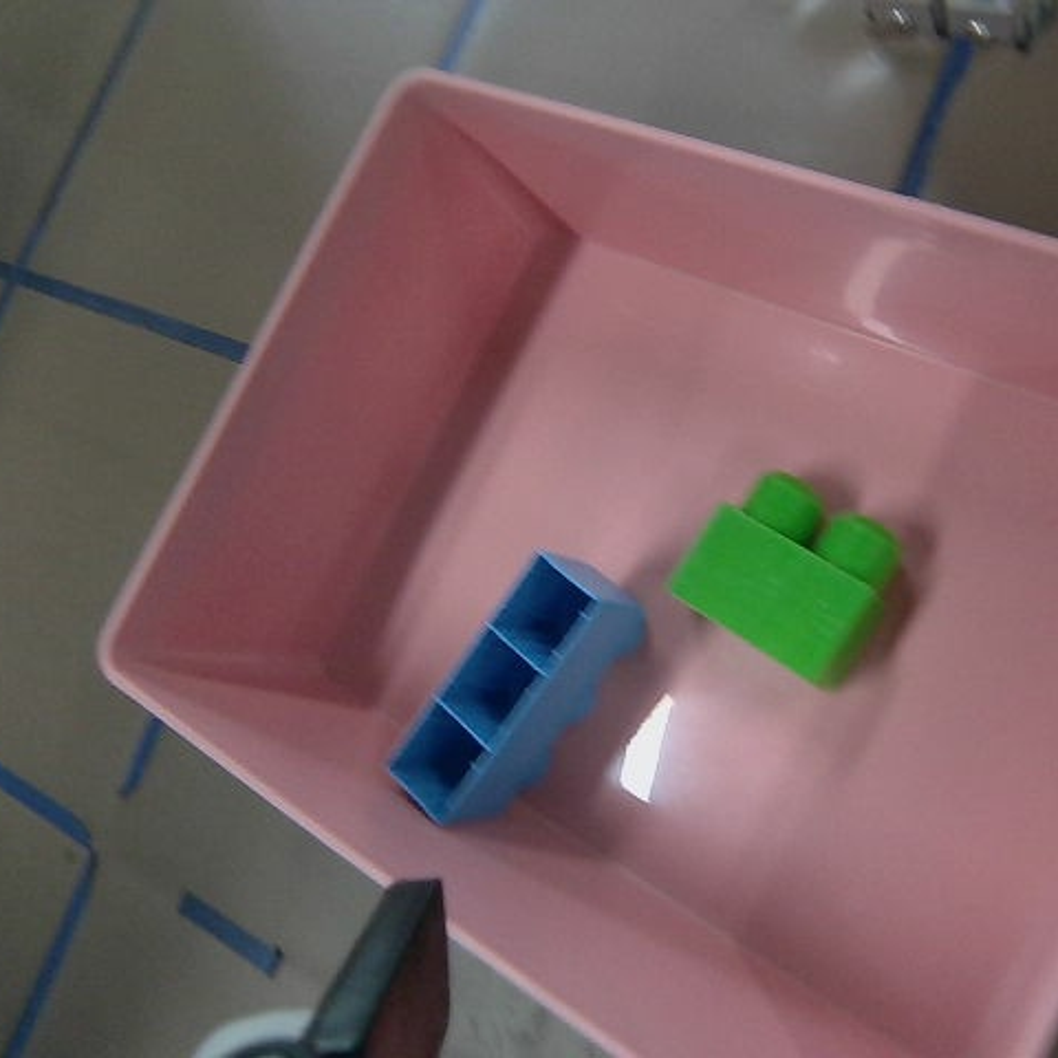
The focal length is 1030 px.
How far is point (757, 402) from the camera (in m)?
0.399
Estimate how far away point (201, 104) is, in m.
0.560
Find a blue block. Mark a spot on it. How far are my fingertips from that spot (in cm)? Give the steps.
Where the fingertips would meet: at (752, 898), depth ≈ 16.0 cm
Blue block: at (527, 682), depth ≈ 37.8 cm
Forward = object depth - fingertip depth = 37.8 - 16.0 = 21.8 cm
Right of the fingertips ≈ -6.7 cm
Down from the fingertips ≈ -0.1 cm
Distance = sqrt(forward^2 + right^2 + down^2) = sqrt(21.8^2 + (-6.7)^2 + (-0.1)^2) = 22.8 cm
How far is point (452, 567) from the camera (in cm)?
43.5
